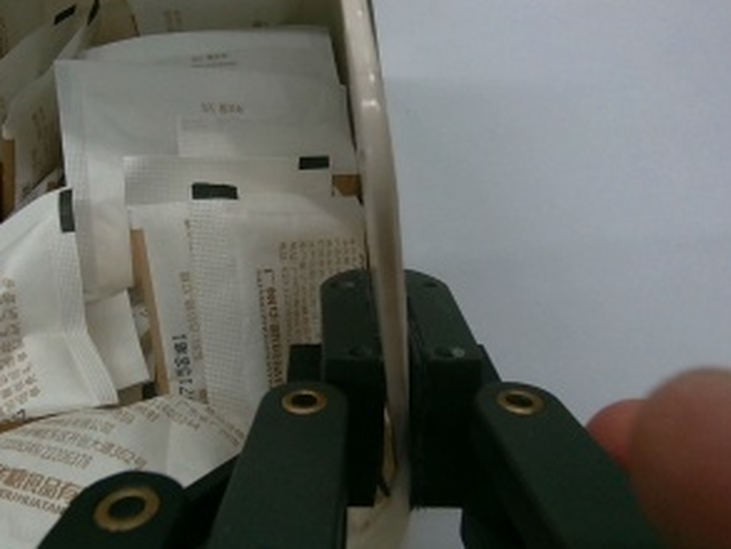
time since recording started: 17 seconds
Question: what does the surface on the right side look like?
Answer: it's a plain, pale whitish-grey surface.

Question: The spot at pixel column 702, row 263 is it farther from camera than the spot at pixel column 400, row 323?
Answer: yes

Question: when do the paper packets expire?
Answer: i can't tell from the photo when they expire.

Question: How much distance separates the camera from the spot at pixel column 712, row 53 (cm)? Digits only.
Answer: 23.1

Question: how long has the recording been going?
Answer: 17 seconds

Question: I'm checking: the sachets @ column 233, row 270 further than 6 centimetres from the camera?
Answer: yes

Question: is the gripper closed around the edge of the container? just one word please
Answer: yes

